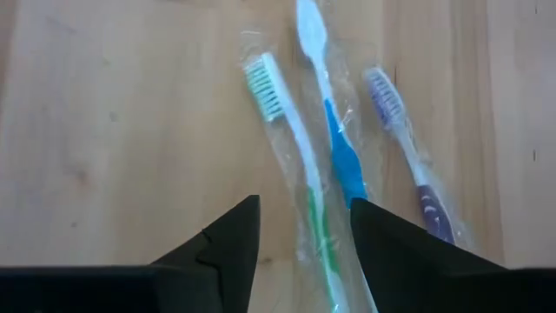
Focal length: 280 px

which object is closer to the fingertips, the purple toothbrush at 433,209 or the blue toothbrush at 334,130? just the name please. blue toothbrush
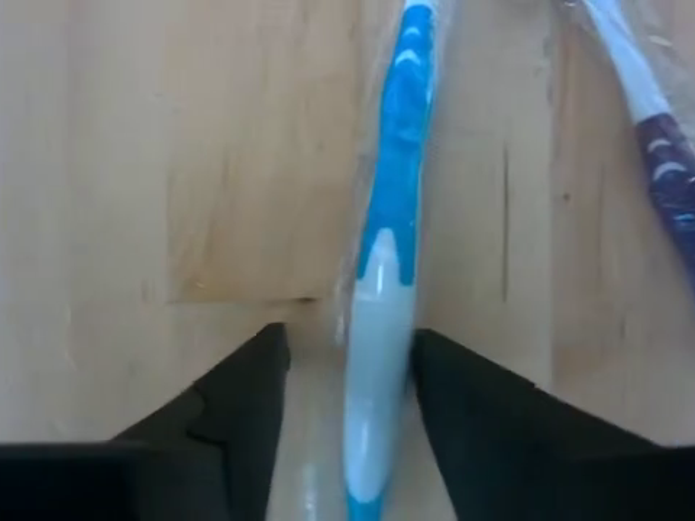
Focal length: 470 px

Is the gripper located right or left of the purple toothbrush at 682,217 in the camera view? left
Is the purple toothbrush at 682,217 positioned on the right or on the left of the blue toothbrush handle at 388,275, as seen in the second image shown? right
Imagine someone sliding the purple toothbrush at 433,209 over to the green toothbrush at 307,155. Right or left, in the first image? left
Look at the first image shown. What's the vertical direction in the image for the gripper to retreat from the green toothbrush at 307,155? down
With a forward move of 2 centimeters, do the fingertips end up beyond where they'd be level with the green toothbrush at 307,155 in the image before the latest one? no
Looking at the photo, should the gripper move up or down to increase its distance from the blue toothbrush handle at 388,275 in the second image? down
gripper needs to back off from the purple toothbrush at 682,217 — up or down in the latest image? down
